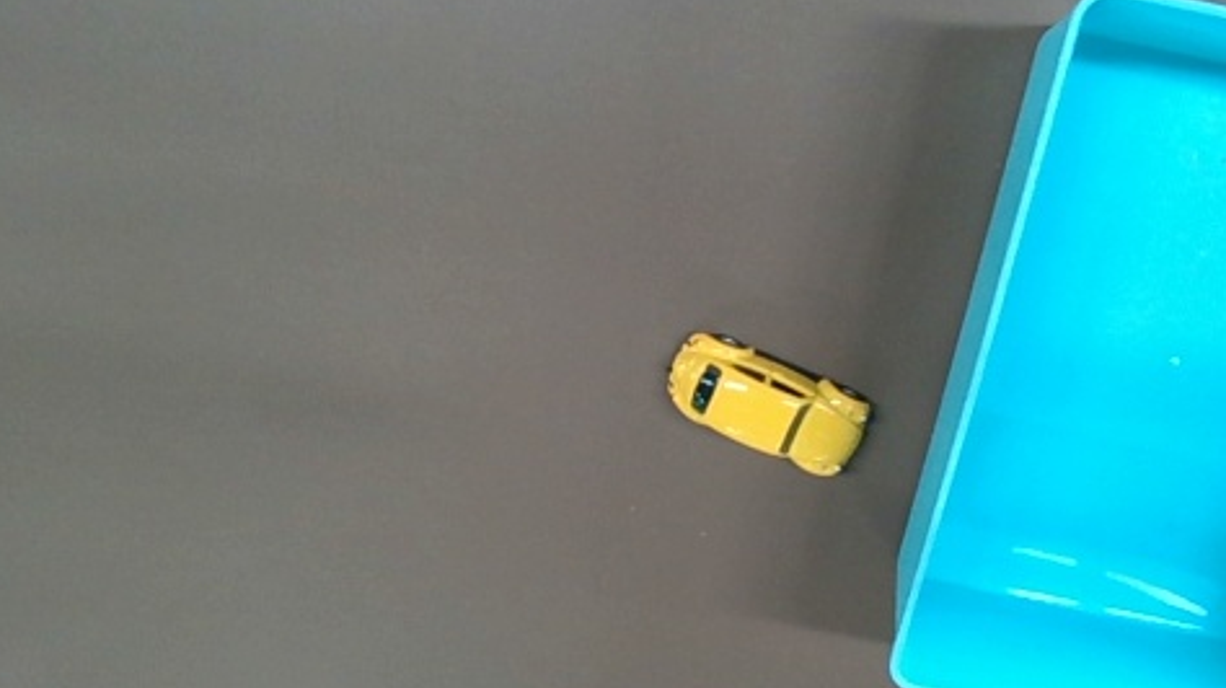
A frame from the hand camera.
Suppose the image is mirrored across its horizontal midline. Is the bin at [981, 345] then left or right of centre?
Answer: right
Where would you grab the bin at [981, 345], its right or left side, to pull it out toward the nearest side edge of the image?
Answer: right
